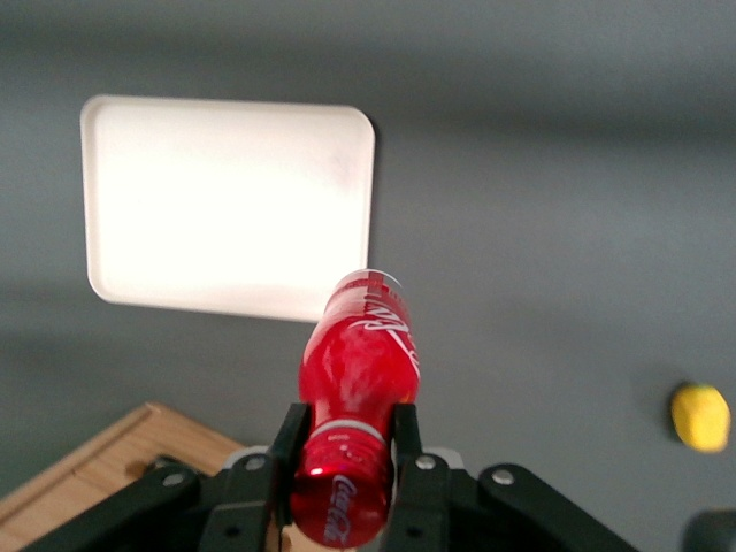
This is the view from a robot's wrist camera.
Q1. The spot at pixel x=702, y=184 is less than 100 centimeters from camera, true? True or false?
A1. True

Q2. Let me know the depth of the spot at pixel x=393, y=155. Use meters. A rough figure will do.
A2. 0.55 meters

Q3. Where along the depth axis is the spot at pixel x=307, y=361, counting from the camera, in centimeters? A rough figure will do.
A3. 18 centimeters

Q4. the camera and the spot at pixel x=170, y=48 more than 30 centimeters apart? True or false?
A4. True

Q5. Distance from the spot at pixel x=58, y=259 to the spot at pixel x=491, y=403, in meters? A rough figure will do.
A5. 0.62 meters

